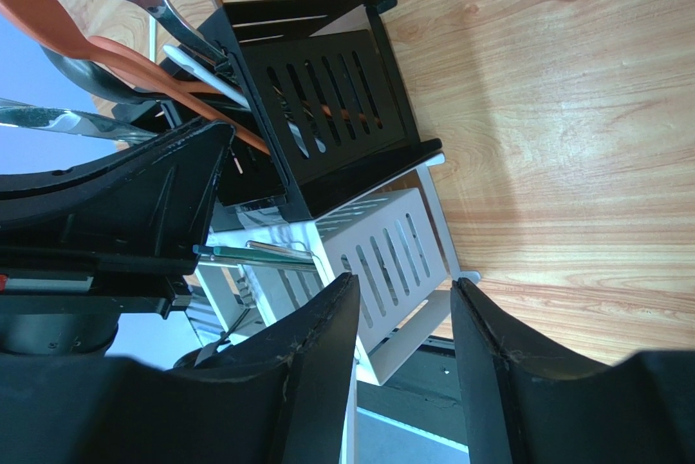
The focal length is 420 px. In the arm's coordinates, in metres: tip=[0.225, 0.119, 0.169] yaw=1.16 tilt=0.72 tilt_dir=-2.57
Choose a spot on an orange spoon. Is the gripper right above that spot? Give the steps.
Orange spoon: at (50, 33)
Going straight down, the gripper lands at: (553, 157)
Gap right in the picture ≈ -0.155 m
Gap up in the picture ≈ 0.079 m
Picture right, in the arm's axes = (cos(yaw), sin(yaw)) = (cos(1.16), sin(1.16)) = (0.399, 0.917)
Picture up, in the arm's axes = (-sin(yaw), cos(yaw)) = (-0.917, 0.399)
Move = gap right * picture right + gap up * picture up = -0.155 * (0.399, 0.917) + 0.079 * (-0.917, 0.399) = (-0.134, -0.111) m
Target = tip + move = (0.225, 0.119) + (-0.134, -0.111) = (0.091, 0.008) m
Distance to move = sqrt((-0.134)^2 + (-0.111)^2) = 0.174 m
Lined up (within 0.02 m)? 0.174 >= 0.02, so no
